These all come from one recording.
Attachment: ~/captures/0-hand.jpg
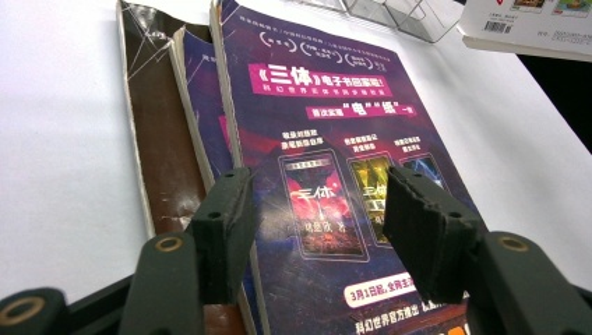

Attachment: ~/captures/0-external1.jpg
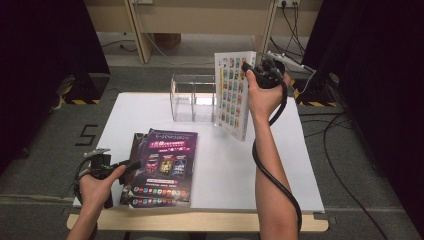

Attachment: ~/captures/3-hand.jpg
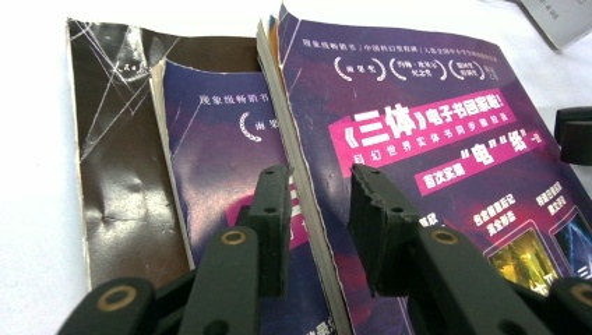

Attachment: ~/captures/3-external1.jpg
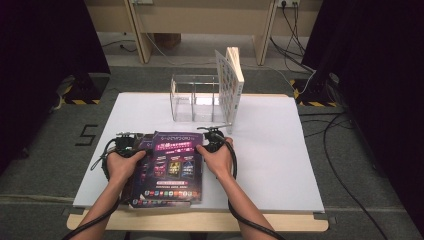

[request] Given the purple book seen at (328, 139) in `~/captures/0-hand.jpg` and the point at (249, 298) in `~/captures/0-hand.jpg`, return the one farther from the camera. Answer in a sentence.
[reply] Given the purple book seen at (328, 139) in `~/captures/0-hand.jpg` and the point at (249, 298) in `~/captures/0-hand.jpg`, the farther one from the lens is the purple book seen at (328, 139) in `~/captures/0-hand.jpg`.
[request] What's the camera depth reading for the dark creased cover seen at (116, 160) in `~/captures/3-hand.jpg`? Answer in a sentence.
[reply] The depth at the dark creased cover seen at (116, 160) in `~/captures/3-hand.jpg` is 0.110 m.
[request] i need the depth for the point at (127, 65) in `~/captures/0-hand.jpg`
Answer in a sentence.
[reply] In camera coordinates, the point at (127, 65) in `~/captures/0-hand.jpg` has a depth of 0.170 m.
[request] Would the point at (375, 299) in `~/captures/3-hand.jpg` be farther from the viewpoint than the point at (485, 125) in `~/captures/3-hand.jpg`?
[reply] no
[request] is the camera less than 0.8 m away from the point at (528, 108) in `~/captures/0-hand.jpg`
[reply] yes
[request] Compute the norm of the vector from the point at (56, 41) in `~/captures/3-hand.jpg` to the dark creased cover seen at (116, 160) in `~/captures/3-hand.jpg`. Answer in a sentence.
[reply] A string stretched from the point at (56, 41) in `~/captures/3-hand.jpg` to the dark creased cover seen at (116, 160) in `~/captures/3-hand.jpg` would measure 0.064 m.
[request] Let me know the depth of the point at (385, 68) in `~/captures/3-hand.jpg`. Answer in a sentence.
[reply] Measured from the camera, the point at (385, 68) in `~/captures/3-hand.jpg` is 0.158 m away.
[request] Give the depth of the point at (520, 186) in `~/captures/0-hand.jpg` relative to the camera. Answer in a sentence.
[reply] In camera coordinates, the point at (520, 186) in `~/captures/0-hand.jpg` has a depth of 0.326 m.
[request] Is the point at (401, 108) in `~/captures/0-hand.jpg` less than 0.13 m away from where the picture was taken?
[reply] no
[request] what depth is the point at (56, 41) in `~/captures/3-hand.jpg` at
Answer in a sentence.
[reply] The camera is separated from the point at (56, 41) in `~/captures/3-hand.jpg` by 0.127 m.
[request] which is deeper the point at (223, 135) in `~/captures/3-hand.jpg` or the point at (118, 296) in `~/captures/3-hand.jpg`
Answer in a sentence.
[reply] Comparing the point at (223, 135) in `~/captures/3-hand.jpg` with the point at (118, 296) in `~/captures/3-hand.jpg`, the object at greater depth is the point at (223, 135) in `~/captures/3-hand.jpg`.
